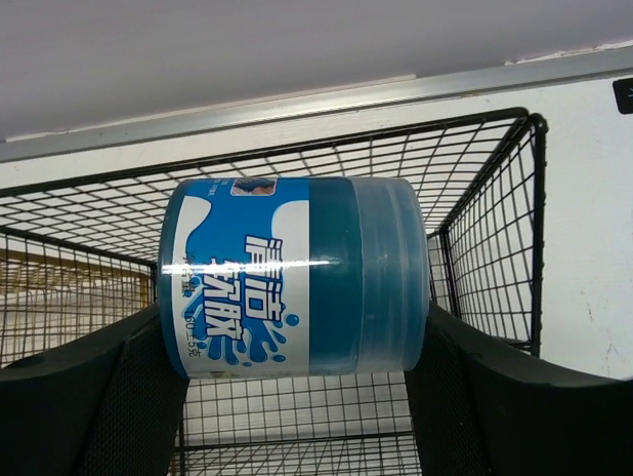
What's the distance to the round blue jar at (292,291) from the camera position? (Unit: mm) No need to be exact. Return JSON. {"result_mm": 97}
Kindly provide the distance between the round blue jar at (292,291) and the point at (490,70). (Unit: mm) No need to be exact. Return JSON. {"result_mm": 393}
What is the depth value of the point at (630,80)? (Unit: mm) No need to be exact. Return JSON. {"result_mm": 370}
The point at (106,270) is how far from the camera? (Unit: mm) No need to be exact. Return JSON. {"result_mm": 309}
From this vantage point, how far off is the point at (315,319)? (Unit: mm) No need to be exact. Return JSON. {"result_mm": 99}
